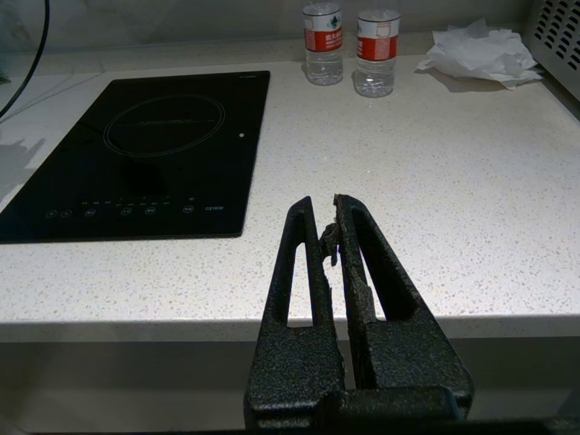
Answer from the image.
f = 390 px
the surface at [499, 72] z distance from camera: 63.5 cm
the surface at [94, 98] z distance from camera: 73.0 cm
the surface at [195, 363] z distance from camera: 42.9 cm
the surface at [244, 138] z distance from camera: 58.0 cm
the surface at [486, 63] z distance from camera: 63.9 cm
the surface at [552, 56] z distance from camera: 61.1 cm
